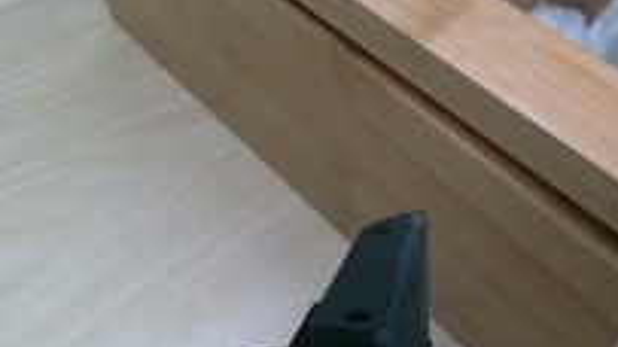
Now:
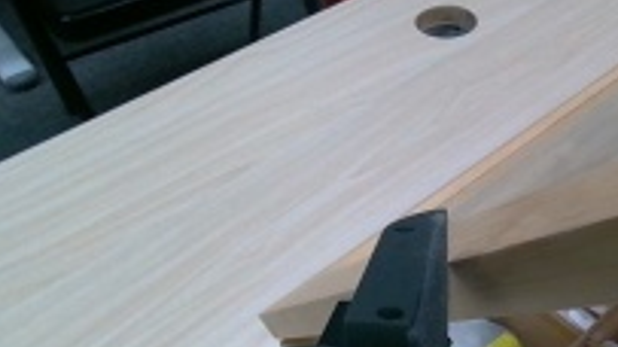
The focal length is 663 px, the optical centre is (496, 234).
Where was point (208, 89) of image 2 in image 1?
out of view
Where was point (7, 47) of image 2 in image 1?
out of view
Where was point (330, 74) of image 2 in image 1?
out of view
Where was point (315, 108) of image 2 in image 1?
out of view
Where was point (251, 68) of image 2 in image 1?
out of view
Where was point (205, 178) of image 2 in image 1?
out of view
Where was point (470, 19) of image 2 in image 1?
out of view
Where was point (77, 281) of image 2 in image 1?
out of view
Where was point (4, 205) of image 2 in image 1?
out of view
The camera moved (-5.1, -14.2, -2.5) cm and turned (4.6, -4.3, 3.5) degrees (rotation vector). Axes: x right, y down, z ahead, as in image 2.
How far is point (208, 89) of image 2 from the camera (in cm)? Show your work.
Same point in image 1: out of view, so can't triangulate
Depth by eye: about 46.2 cm
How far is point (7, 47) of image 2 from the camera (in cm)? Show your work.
Same point in image 1: out of view, so can't triangulate
Depth by eye: about 147.8 cm
